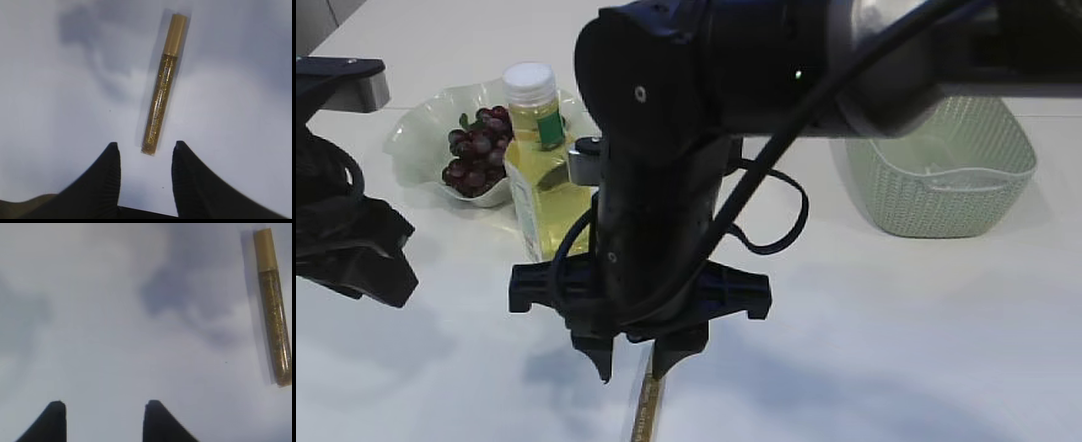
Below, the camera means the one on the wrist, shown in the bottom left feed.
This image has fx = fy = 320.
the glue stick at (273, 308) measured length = 12.7 centimetres.
